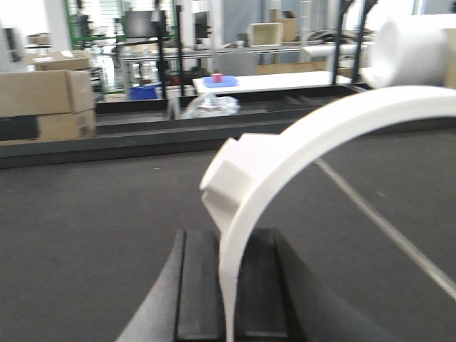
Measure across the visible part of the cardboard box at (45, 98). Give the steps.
Actual size ≈ 22.2 cm
Endpoints: (44, 71), (48, 141)
Apparent size = √((48 − 44)² + (141 − 71)²) = 70 px
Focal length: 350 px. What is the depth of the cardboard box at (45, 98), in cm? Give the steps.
Distance = focal length × actual size ÷ apparent size = 350 × 22.2 ÷ 70 = 111.0 cm
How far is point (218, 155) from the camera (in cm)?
11.5
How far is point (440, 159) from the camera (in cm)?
105.3
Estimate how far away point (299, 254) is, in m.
0.687
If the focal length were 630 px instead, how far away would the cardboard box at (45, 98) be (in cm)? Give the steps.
Distance = focal length × actual size ÷ apparent size = 630 × 22.2 ÷ 70 = 199.8 cm
